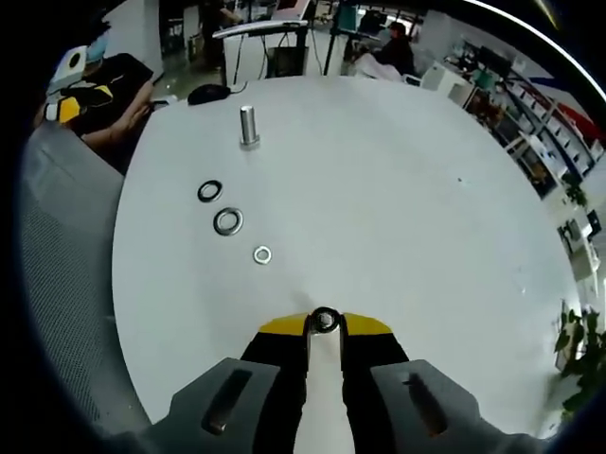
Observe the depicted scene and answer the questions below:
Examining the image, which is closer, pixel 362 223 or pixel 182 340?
pixel 182 340

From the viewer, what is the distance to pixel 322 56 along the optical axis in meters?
1.473

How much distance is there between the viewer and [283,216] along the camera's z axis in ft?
0.752

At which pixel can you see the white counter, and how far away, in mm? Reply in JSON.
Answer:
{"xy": [397, 189], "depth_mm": 277}

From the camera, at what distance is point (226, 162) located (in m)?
0.263

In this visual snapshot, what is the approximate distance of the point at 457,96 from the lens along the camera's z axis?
2.698 metres

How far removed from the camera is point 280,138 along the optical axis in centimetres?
30.2

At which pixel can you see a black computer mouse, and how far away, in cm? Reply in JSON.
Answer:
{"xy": [208, 93], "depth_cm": 34.4}

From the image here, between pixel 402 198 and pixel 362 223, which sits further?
pixel 402 198

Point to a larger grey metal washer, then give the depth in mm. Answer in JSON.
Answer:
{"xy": [227, 221], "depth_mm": 216}

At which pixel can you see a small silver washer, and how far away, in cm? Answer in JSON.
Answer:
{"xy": [263, 253], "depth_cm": 20.4}

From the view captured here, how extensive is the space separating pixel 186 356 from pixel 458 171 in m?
0.543

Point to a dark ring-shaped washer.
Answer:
(210, 190)

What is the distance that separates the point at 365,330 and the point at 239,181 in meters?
0.232

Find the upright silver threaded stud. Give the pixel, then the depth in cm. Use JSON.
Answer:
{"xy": [247, 126], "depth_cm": 24.7}

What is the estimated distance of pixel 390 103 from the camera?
0.454 meters

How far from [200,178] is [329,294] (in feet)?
0.749

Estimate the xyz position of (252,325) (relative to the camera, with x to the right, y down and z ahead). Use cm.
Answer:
(-6.0, 9.4, 16.6)

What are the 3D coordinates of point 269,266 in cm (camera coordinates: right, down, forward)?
(-4.7, 4.1, 19.8)

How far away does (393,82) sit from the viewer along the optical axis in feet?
1.950

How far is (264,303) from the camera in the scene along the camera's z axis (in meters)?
0.179

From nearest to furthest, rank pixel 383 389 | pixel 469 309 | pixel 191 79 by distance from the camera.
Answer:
pixel 383 389
pixel 469 309
pixel 191 79

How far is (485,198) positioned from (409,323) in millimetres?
343
